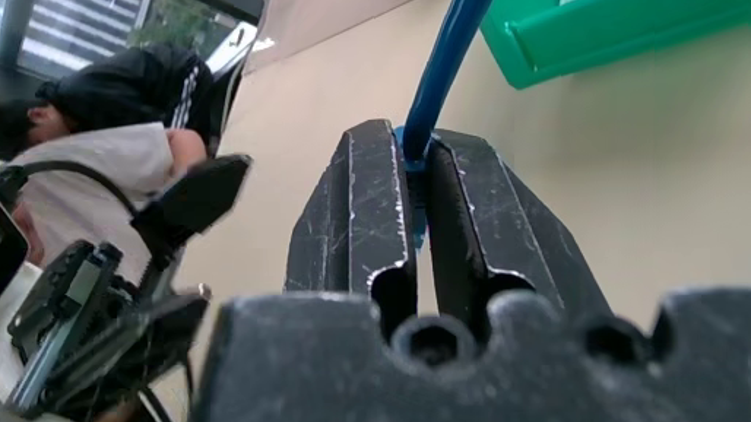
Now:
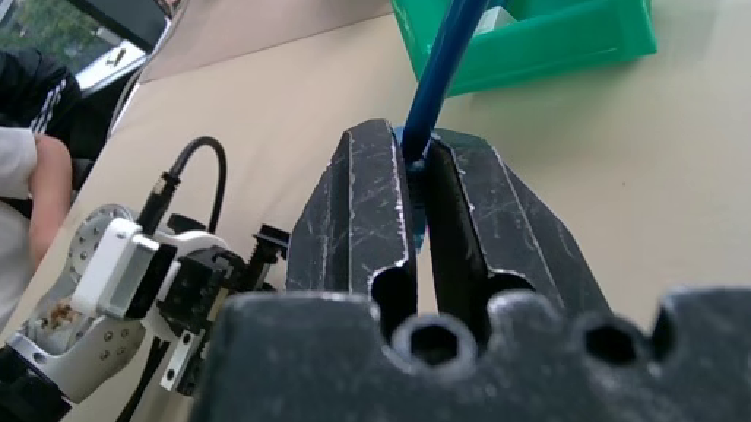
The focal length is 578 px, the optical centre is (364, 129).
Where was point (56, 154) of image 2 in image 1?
[191, 144]
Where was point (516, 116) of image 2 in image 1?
[629, 96]
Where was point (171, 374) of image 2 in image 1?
hidden
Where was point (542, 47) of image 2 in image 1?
[651, 11]
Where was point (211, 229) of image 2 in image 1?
hidden
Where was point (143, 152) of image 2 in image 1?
[253, 146]
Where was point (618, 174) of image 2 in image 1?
out of view
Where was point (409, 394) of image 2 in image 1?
on the gripper
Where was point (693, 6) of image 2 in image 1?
out of view
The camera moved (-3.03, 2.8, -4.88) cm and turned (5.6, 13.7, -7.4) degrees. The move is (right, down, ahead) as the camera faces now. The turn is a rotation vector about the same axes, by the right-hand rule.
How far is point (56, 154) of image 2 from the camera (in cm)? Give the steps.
Same point in image 1: (191, 144)
Lens distortion: small
Corrected for the turn = (191, 144) rotated by (-5.6, -13.7, 7.4) degrees = (20, 171)
Shift in x = 20 − 56 = -36 px
Pixels from centre = 20 − 364 = -344 px
Depth = (focal length × move right − pixels from centre × move ahead) ÷ shift = (578 × (-3.03) − (-344) × (-4.88)) ÷ (-36) = (-1751.34 − 1678.72) ÷ (-36) = -3430.06 ÷ (-36) = 95.3 cm
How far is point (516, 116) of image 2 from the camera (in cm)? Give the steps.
Same point in image 1: (629, 96)
Lens distortion: small
Corrected for the turn = (629, 96) rotated by (-5.6, -13.7, 7.4) degrees = (475, 176)
Shift in y = 176 − 116 = 60 px
Pixels from centre = 176 − 129 = 47 px
Depth = (focal length × move down − pixels from centre × move ahead) ÷ shift = (578 × 2.8 − 47 × (-4.88)) ÷ 60 = (1618.4 − (-229.36)) ÷ 60 = 1847.76 ÷ 60 = 30.8 cm
